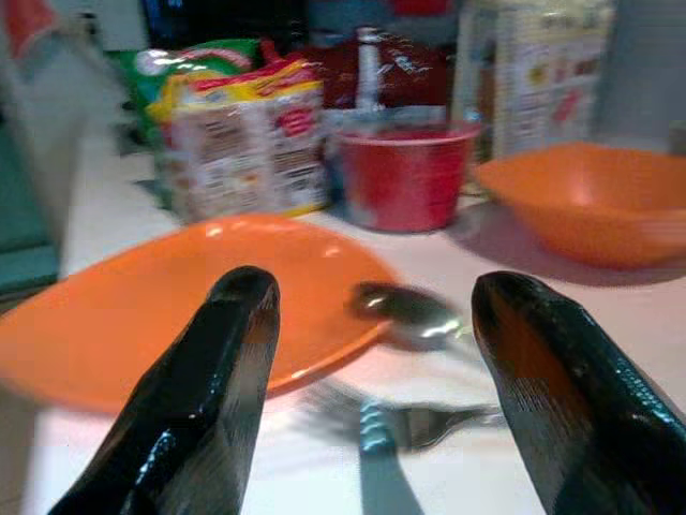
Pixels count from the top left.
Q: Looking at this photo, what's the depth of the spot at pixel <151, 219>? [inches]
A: 17.1 in from the camera.
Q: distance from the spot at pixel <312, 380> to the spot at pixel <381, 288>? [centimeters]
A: approx 6.4 cm
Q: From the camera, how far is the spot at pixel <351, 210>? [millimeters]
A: Its depth is about 392 mm.
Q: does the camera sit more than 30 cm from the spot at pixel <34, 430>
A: no
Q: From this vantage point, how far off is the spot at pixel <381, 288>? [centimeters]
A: It's roughly 24.0 cm from the lens.
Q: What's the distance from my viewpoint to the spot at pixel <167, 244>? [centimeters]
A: It's 34.3 cm away.
